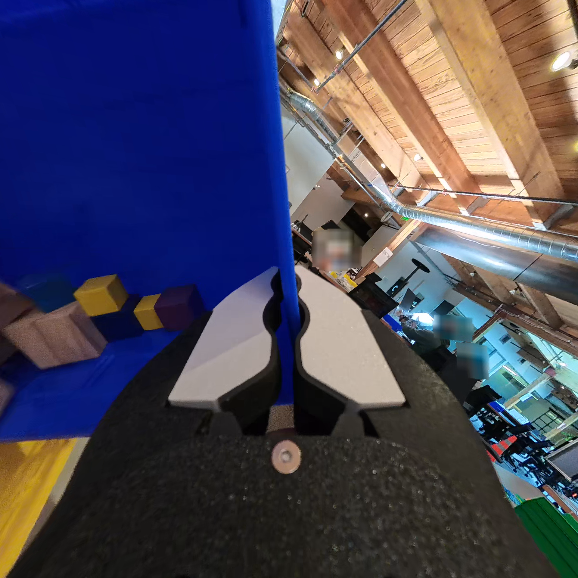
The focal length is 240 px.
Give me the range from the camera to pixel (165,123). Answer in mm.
145mm
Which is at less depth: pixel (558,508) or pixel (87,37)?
Pixel (87,37)
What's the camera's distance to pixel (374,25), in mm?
3045mm
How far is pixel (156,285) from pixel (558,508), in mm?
2423mm
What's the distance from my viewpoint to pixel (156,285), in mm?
192mm
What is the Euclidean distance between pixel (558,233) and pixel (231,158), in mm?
4381mm
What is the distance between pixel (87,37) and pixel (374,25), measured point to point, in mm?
4474mm
